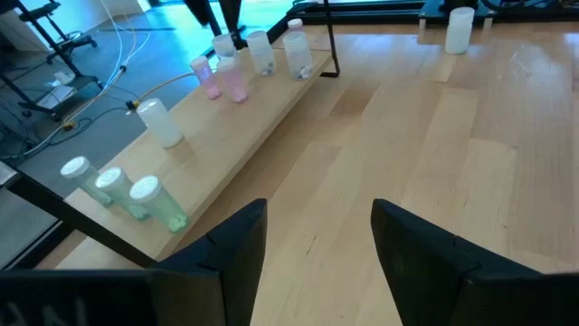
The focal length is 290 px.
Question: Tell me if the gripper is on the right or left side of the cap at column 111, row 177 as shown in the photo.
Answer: Right

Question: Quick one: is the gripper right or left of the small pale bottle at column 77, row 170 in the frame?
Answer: Right

